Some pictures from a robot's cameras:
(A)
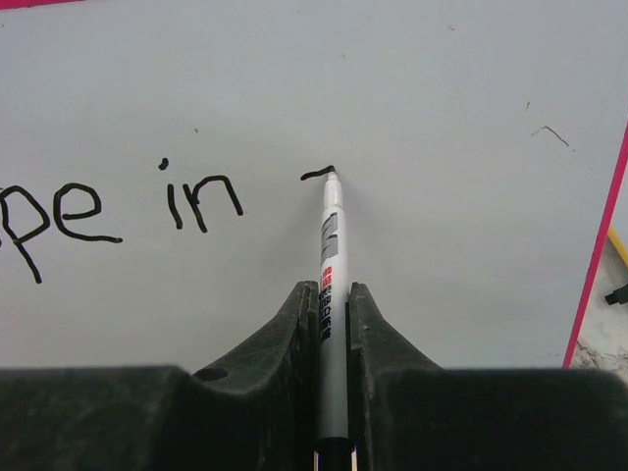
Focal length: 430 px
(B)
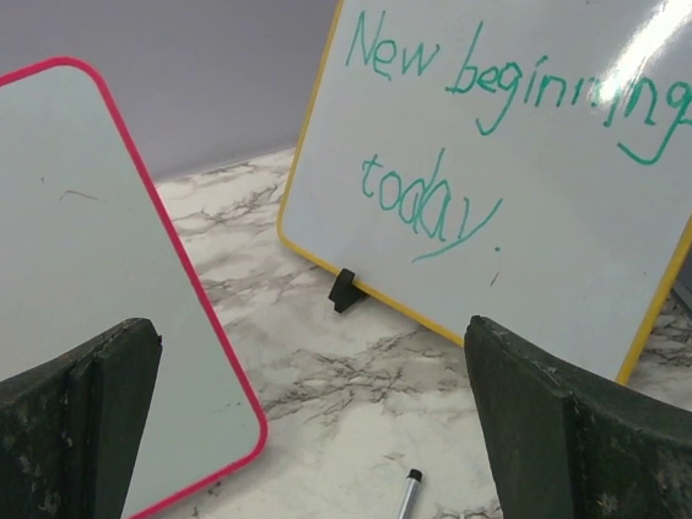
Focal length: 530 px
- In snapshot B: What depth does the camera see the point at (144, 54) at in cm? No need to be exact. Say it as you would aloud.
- Sixty-two centimetres.
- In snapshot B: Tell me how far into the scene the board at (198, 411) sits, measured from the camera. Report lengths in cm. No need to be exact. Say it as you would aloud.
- Thirty-six centimetres.
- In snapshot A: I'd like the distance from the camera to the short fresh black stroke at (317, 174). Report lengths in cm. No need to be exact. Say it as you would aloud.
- Twenty centimetres.
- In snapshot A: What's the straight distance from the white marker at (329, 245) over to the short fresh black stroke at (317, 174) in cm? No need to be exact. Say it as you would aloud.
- Five centimetres.
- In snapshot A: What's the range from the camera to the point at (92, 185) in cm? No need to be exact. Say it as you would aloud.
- Twenty centimetres.
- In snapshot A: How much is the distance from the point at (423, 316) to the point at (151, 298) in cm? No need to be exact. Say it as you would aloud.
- Sixteen centimetres.
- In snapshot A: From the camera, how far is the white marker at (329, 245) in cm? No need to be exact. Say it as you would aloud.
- Sixteen centimetres.
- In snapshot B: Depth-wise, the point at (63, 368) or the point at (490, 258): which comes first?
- The point at (63, 368).
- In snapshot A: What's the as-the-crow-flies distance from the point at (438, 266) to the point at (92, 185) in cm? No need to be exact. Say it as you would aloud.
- Eighteen centimetres.
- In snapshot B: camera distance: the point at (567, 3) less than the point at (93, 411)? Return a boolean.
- False
